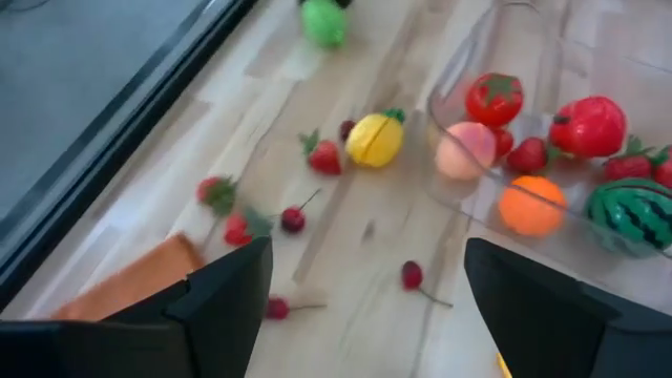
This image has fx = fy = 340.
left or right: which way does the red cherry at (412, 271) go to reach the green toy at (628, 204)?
right
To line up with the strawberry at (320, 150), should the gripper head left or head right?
left
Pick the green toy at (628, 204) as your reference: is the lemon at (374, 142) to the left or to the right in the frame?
left
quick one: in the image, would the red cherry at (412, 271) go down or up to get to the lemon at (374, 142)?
up
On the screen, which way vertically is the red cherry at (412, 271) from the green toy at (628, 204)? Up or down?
down
